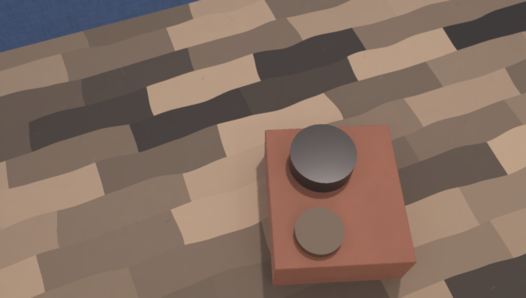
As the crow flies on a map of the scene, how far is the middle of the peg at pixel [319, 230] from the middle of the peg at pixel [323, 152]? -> Around 2.1 in
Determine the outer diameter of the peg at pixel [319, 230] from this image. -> Around 1.3 in
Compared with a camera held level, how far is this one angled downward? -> Around 61°
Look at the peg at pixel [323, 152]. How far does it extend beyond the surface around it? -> Around 0.6 in
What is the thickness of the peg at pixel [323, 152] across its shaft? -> Around 1.8 in
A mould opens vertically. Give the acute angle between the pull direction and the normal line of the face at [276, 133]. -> Around 0°
